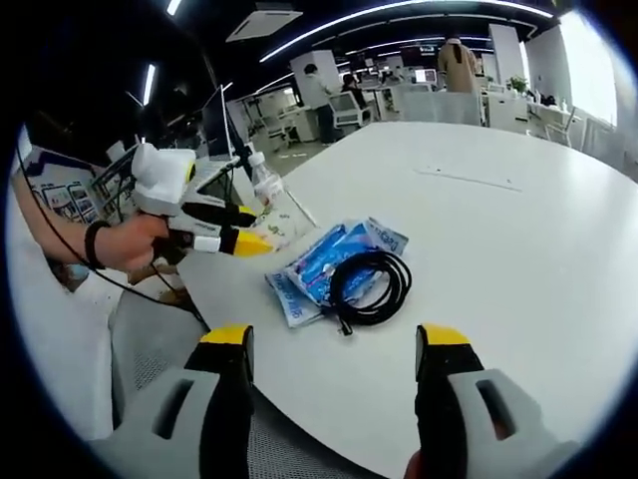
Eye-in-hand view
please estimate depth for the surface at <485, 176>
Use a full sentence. The photo places the surface at <485, 176> at a depth of 41.4 cm.
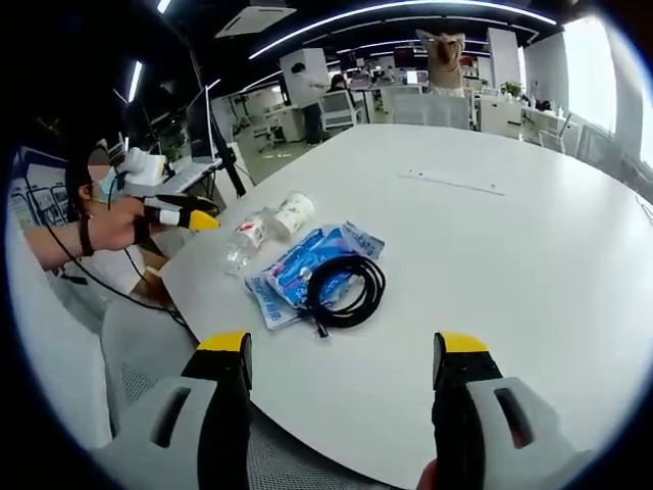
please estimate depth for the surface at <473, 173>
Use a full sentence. The photo places the surface at <473, 173> at a depth of 48.9 cm.
